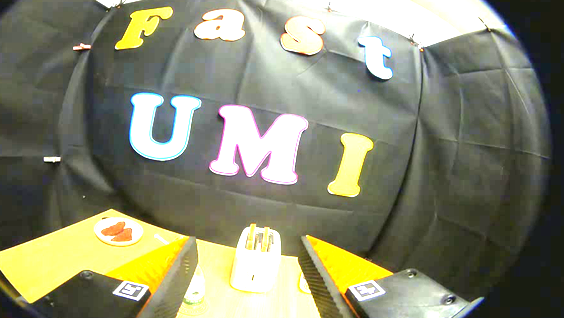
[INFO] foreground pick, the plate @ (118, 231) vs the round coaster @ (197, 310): The round coaster
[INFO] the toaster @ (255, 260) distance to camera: 18.4 in
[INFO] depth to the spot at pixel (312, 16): 31.1 in
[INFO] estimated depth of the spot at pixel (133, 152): 29.3 in
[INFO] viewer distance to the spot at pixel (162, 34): 28.0 in
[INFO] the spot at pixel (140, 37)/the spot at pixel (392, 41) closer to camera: The spot at pixel (140, 37)
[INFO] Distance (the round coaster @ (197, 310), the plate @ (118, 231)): 19.2 in
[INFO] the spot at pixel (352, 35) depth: 32.0 in
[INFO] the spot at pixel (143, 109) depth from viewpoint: 28.7 in
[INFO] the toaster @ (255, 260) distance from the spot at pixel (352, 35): 44.4 in
